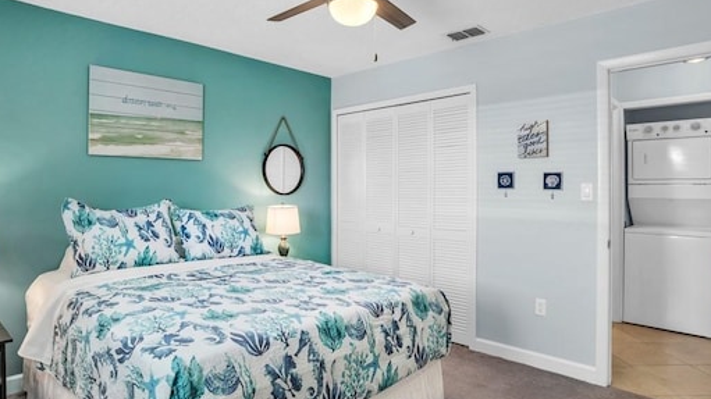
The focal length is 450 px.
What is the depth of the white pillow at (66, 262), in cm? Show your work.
Edges: (70, 246), (60, 271)
Actual span ≈ 17.6 cm
Apparent span = √((70 − 60)² + (271 − 246)²) = 27 px
Distance = focal length × actual span / apparent span = 450 × 17.6 / 27 = 293.3 cm
